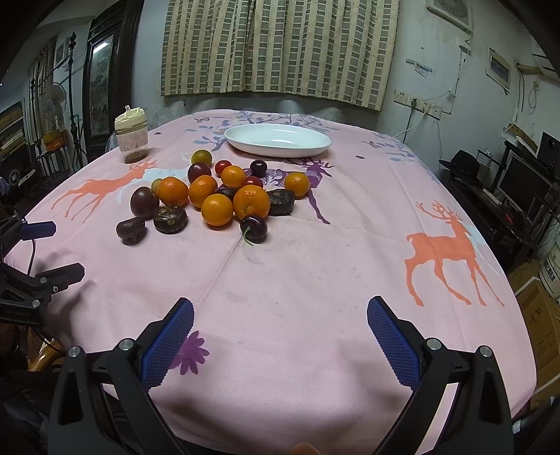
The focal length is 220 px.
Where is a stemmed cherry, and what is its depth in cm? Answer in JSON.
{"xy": [253, 228], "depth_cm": 22.1}
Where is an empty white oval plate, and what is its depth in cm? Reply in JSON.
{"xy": [277, 140], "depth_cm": 51.8}
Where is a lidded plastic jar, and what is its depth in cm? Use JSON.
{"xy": [132, 138], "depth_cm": 35.8}
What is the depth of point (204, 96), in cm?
113.9
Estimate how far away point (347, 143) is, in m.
0.588
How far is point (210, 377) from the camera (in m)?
0.112
